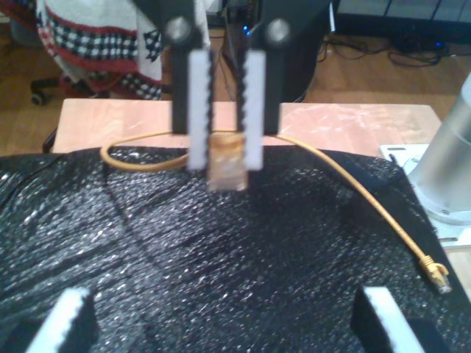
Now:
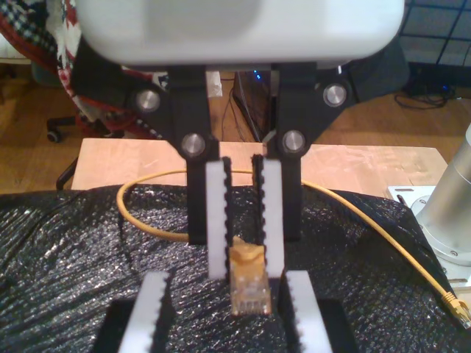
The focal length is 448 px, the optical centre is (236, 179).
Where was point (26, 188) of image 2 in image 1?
[13, 153]
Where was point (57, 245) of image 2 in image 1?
[37, 211]
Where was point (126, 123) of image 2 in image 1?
[111, 83]
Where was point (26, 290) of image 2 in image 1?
[5, 258]
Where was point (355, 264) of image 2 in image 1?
[346, 225]
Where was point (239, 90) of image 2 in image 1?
[229, 48]
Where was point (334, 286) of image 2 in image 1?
[323, 247]
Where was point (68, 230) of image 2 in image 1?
[49, 195]
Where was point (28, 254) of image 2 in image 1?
[7, 220]
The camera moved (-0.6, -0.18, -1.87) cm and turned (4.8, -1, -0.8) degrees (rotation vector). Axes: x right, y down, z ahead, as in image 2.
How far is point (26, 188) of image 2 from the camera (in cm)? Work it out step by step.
In image 1: (13, 153)
Lens distortion: small
With the camera's turn undone = (13, 153) rotated by (-4.8, 1, 0.8) degrees = (23, 188)
Disparity in x = 23 − 26 = -3 px, too small to triangulate
Estimated depth ≈ 169.4 cm
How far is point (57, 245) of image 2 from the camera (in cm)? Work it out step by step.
In image 1: (37, 211)
Lens distortion: small
With the camera's turn undone = (37, 211) rotated by (-4.8, 1, 0.8) degrees = (44, 246)
Disparity in x = 44 − 57 = -13 px
Pixels from centre = 44 − 236 = -192 px
Depth = (focal length × move right − pixels from centre × move ahead) ÷ disparity = (448 × (-0.6) − (-192) × (-1.87)) ÷ (-13) = (-268.8 − 359.04) ÷ (-13) = -627.84 ÷ (-13) = 48.3 cm
